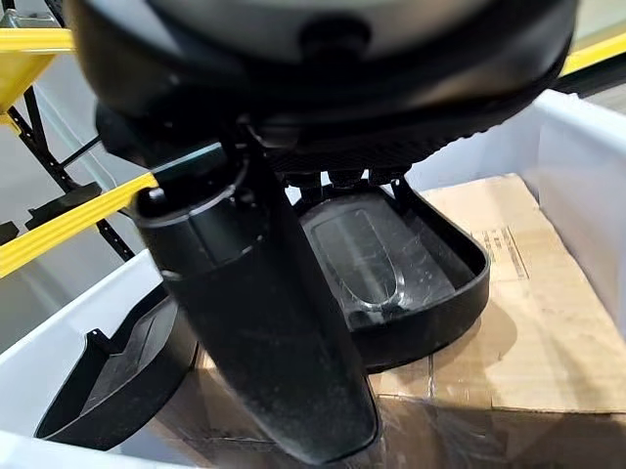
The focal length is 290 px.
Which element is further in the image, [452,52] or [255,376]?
[255,376]

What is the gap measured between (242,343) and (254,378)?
0.01m

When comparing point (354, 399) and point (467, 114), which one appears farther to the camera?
point (354, 399)

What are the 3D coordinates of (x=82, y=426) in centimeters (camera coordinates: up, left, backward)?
(-12.1, 15.4, -19.1)

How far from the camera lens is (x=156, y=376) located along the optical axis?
0.20 m

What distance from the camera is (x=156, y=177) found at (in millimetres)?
55

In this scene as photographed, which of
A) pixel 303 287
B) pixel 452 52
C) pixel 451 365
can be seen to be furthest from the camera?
pixel 451 365

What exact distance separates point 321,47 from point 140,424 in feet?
0.85

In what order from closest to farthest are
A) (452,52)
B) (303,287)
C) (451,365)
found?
(452,52) < (303,287) < (451,365)

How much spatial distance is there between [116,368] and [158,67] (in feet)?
1.15

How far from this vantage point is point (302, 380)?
0.07 meters

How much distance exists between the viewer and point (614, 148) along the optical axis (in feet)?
0.49

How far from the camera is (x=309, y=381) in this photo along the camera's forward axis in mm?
73

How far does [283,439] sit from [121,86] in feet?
0.29

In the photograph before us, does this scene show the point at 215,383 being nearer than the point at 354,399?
No

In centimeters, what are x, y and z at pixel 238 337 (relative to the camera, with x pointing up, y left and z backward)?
(-2.0, 1.6, -6.2)

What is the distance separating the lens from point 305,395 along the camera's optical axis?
0.245 ft

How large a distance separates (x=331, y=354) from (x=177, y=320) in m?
0.19

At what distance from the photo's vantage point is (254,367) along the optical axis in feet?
0.22

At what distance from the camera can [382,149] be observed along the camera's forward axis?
64 millimetres

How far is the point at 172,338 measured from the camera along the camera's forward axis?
217mm

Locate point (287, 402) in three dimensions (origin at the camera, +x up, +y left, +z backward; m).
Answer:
(-0.040, 0.007, -0.074)

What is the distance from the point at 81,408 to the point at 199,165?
1.032 feet
